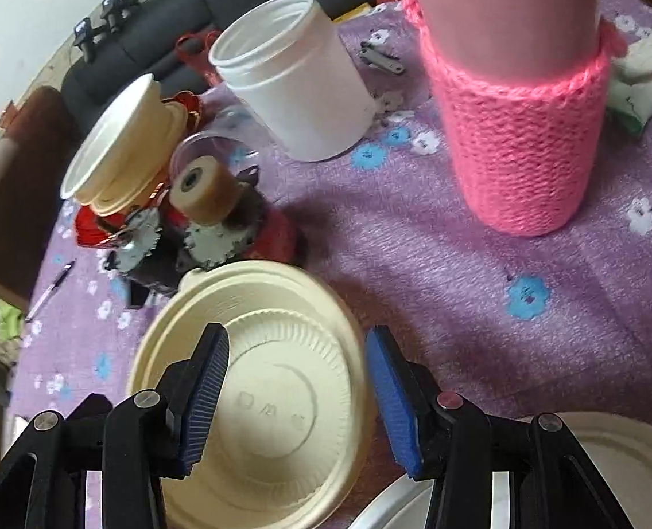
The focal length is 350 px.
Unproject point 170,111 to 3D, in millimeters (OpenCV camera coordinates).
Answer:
(-151, -150, 298)

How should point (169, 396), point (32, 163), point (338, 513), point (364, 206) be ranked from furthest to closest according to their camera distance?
point (32, 163)
point (364, 206)
point (338, 513)
point (169, 396)

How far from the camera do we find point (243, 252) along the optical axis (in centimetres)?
19.5

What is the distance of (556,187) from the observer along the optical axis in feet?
0.418

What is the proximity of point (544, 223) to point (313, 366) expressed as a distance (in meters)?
0.142

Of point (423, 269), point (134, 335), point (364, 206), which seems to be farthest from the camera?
point (134, 335)

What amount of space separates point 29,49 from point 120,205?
1654mm

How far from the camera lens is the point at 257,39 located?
0.667 ft

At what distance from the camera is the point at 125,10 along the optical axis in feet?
3.061

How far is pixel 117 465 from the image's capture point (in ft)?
0.172

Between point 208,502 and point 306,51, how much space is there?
261 millimetres

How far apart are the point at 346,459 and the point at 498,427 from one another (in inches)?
2.57

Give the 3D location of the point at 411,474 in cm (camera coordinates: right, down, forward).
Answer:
(2.1, 4.9, 7.0)

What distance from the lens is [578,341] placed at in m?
0.140

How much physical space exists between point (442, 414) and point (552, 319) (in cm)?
11.3

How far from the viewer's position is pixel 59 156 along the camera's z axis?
1.201 meters

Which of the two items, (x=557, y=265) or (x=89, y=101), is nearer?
(x=557, y=265)

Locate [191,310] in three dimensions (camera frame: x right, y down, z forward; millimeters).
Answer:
(-79, 28, 198)

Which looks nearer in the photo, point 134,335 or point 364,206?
point 364,206

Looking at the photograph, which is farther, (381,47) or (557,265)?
(381,47)

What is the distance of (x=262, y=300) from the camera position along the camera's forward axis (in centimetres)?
19.0

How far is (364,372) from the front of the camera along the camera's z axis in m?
0.133

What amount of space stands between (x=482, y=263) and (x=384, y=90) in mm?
172
